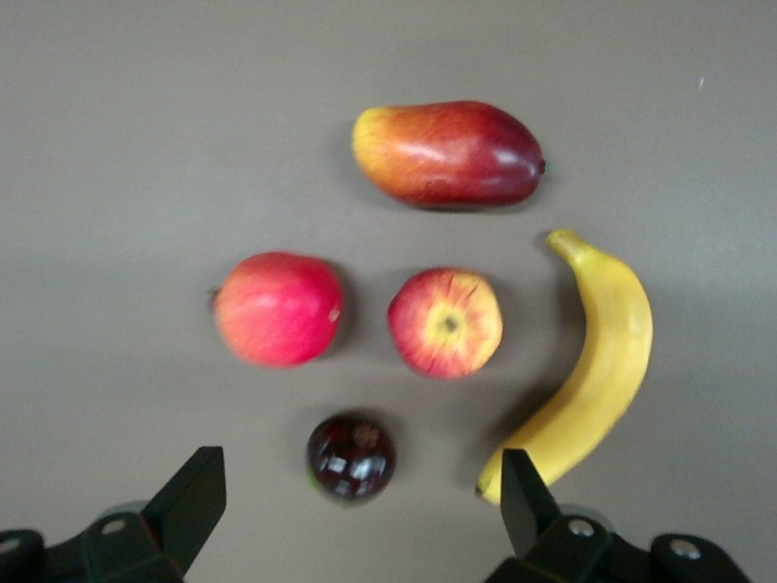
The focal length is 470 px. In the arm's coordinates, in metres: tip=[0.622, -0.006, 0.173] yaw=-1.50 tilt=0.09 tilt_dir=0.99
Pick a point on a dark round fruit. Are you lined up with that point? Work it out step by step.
Dark round fruit: at (352, 454)
Going straight down, the gripper lands at: (397, 373)
Error right in the image ≈ -0.026 m
Error up in the image ≈ -0.043 m
Image right, in the arm's axes = (cos(yaw), sin(yaw)) = (cos(-1.50), sin(-1.50)) = (0.071, -0.997)
Image up, in the arm's axes = (-sin(yaw), cos(yaw)) = (0.997, 0.071)
Move = error right × image right + error up × image up = -0.026 × (0.071, -0.997) + (-0.043) × (0.997, 0.071) = (-0.045, 0.023) m
New position = tip + move = (0.622, -0.006) + (-0.045, 0.023) = (0.577, 0.017) m
Distance to move = √((-0.045)² + 0.023²) = 0.051 m
Lined up (within 0.02 m)? 0.051 ≥ 0.02, so no
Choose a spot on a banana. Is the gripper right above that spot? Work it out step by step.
Banana: at (565, 430)
Going straight down, the gripper lands at: (397, 373)
Error right in the image ≈ 0.111 m
Error up in the image ≈ -0.031 m
Image right, in the arm's axes = (cos(yaw), sin(yaw)) = (cos(-1.50), sin(-1.50)) = (0.071, -0.997)
Image up, in the arm's axes = (-sin(yaw), cos(yaw)) = (0.997, 0.071)
Move = error right × image right + error up × image up = 0.111 × (0.071, -0.997) + (-0.031) × (0.997, 0.071) = (-0.023, -0.113) m
New position = tip + move = (0.622, -0.006) + (-0.023, -0.113) = (0.599, -0.119) m
Distance to move = √((-0.023)² + (-0.113)²) = 0.115 m
Lined up (within 0.02 m)? 0.115 ≥ 0.02, so no
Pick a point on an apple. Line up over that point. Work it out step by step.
Apple: at (443, 312)
Going straight down, the gripper lands at: (397, 373)
Error right in the image ≈ 0.033 m
Error up in the image ≈ 0.049 m
Image right, in the arm's axes = (cos(yaw), sin(yaw)) = (cos(-1.50), sin(-1.50)) = (0.071, -0.997)
Image up, in the arm's axes = (-sin(yaw), cos(yaw)) = (0.997, 0.071)
Move = error right × image right + error up × image up = 0.033 × (0.071, -0.997) + 0.049 × (0.997, 0.071) = (0.051, -0.029) m
New position = tip + move = (0.622, -0.006) + (0.051, -0.029) = (0.673, -0.035) m
Distance to move = √(0.051² + (-0.029)²) = 0.059 m
Lined up before the move (within 0.02 m)? 0.059 ≥ 0.02, so no
